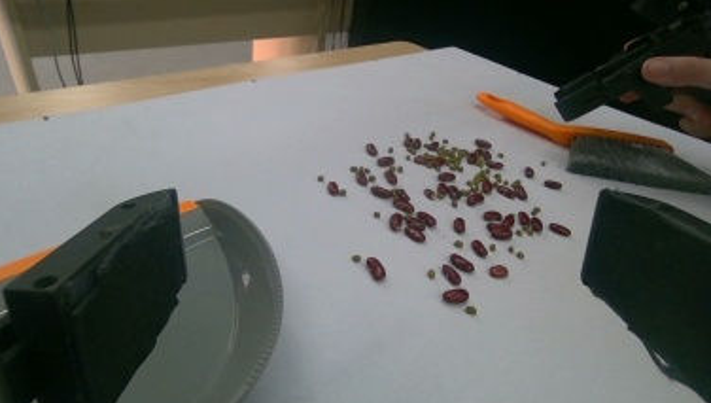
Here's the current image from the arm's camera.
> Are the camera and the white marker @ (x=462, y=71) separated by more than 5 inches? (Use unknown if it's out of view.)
unknown
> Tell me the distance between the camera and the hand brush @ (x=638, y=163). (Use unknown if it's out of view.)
15.6 inches
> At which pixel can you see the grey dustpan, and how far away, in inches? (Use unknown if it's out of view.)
(x=224, y=330), 7.6 inches
